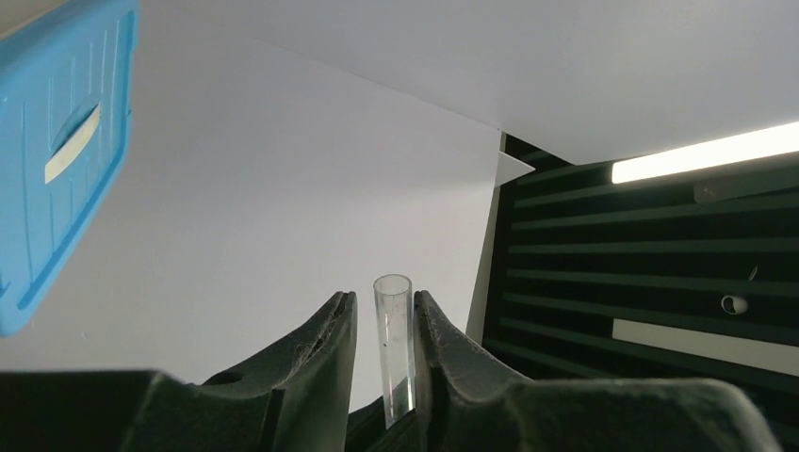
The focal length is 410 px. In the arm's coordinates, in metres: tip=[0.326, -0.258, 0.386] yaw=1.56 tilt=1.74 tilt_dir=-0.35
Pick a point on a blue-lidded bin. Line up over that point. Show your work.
Blue-lidded bin: at (65, 51)
Where the gripper would land: left of the image
Gap right in the image: about -0.190 m (measured in the arm's xy plane; from this camera angle, the point appears right of the landing spot)
Gap up in the image: about -0.196 m
Image right, in the arm's axes = (cos(yaw), sin(yaw)) = (cos(1.56), sin(1.56)) = (0.011, 1.000)
Image up, in the arm's axes = (-sin(yaw), cos(yaw)) = (-1.000, 0.011)
Move = gap right * image right + gap up * image up = -0.190 * (0.011, 1.000) + (-0.196) * (-1.000, 0.011) = (0.194, -0.192) m
Goal = tip + move = (0.326, -0.258) + (0.194, -0.192) = (0.520, -0.450) m
Length of the move = sqrt(0.194^2 + (-0.192)^2) = 0.273 m
Lined up to begin with (within 0.02 m)? 0.273 >= 0.02, so no
